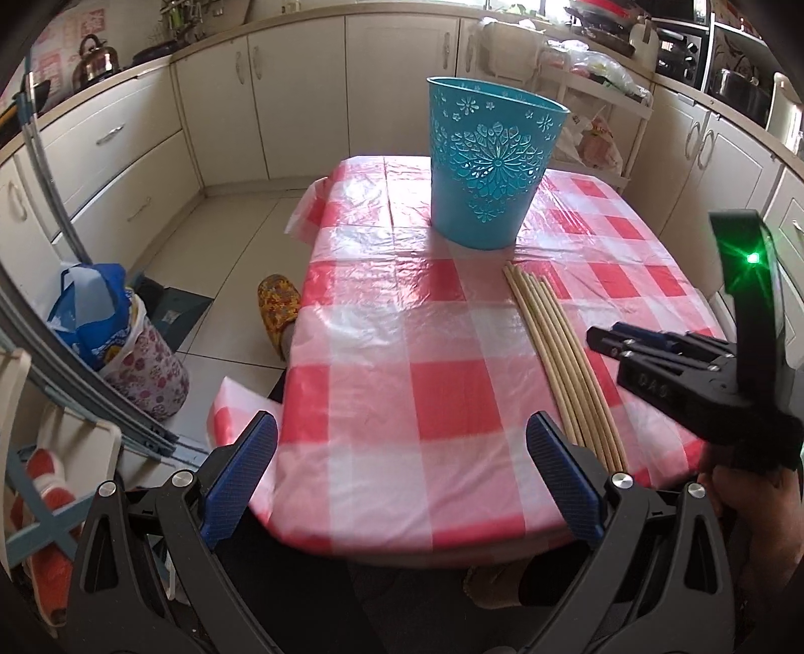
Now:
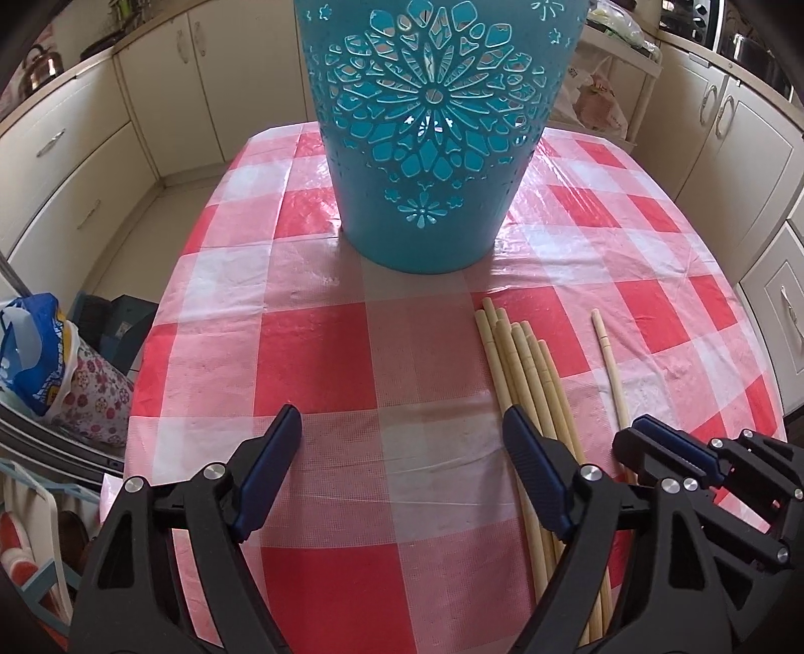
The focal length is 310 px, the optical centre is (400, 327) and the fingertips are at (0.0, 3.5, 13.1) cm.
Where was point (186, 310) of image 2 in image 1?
[340, 255]
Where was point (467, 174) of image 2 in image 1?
[507, 197]
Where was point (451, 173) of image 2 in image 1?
[501, 196]
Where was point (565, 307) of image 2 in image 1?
[556, 270]
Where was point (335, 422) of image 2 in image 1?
[447, 305]
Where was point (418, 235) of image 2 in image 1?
[480, 227]
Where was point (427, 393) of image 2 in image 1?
[489, 298]
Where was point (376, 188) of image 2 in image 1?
[465, 200]
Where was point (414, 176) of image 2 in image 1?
[484, 196]
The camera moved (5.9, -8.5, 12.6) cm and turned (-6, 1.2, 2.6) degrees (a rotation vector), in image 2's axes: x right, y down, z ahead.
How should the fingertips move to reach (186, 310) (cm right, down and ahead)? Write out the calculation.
Same point in image 1: (340, 255)
Lens distortion: too large to triangulate
Estimated depth ≈ 15.1 cm
Right of the camera ≈ -12.6 cm
Down from the camera ≈ -1.0 cm
Offset = (right, down, depth) - fingertips = (-12.6, -1.0, 15.1) - (0.0, 3.5, 13.1) = (-12.6, -4.5, 2.0) cm
Between the fingers? no
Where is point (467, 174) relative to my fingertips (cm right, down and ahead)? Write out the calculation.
Same point in image 1: (507, 197)
Lens distortion: too large to triangulate
Estimated depth ≈ 11.2 cm
Right of the camera ≈ 2.7 cm
Down from the camera ≈ -6.1 cm
Offset = (right, down, depth) - fingertips = (2.7, -6.1, 11.2) - (0.0, 3.5, 13.1) = (2.7, -9.6, -1.9) cm
Between the fingers? no
